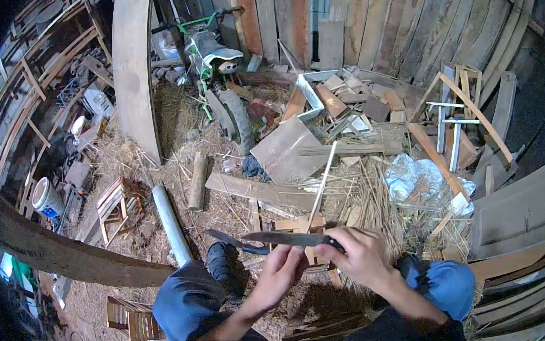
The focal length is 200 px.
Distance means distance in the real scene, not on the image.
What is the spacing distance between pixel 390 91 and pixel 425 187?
72.6 cm

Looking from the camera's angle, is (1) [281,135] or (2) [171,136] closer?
(1) [281,135]

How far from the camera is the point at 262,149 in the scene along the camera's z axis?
1009 mm

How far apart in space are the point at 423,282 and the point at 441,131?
90.4 cm

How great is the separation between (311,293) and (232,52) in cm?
102.2

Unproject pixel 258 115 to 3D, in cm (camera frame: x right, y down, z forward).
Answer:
(-8.8, -32.4, 118.7)

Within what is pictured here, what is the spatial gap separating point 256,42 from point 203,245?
134.6 cm

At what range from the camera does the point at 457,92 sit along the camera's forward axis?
26.41 inches

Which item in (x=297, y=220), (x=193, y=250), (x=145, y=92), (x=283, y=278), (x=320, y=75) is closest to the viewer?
(x=283, y=278)

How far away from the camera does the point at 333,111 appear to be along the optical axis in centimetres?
112.3

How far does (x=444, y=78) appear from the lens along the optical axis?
0.69 m

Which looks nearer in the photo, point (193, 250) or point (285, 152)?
point (193, 250)

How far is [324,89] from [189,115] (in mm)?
921

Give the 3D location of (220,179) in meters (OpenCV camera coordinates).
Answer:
(-0.274, 0.048, 1.041)

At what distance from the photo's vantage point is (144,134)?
3.629 feet

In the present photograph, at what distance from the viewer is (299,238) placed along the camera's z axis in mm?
283

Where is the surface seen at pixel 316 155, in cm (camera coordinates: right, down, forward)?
(20.8, -7.1, 94.3)

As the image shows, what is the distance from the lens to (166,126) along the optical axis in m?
1.25

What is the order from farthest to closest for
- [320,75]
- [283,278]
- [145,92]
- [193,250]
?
[320,75] → [145,92] → [193,250] → [283,278]

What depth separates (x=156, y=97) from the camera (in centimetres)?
132.5

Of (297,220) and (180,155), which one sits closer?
(297,220)

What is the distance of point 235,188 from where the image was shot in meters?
0.99

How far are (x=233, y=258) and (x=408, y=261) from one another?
2.399ft
